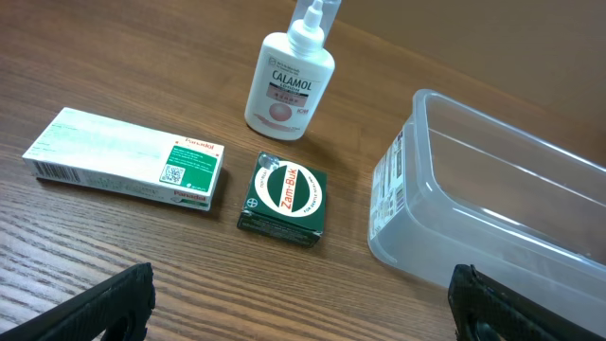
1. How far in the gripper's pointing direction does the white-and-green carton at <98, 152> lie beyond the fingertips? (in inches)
about 4.8 inches
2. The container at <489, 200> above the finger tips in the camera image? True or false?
true
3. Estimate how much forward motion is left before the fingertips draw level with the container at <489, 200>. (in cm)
about 21.6 centimetres
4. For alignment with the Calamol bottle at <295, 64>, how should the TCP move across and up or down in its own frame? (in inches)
left: 0.2 inches; up: 1.6 inches
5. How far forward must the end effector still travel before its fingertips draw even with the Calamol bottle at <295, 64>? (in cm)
about 18.5 centimetres
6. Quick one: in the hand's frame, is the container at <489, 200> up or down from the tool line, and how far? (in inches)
down: 4.1 inches
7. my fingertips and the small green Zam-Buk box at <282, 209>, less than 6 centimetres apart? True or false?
false
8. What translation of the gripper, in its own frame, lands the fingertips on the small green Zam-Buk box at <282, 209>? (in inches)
left: 0.6 inches; down: 2.1 inches; forward: 4.8 inches
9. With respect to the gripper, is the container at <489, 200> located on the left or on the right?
right
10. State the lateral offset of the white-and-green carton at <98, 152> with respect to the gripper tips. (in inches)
left: 5.5 inches
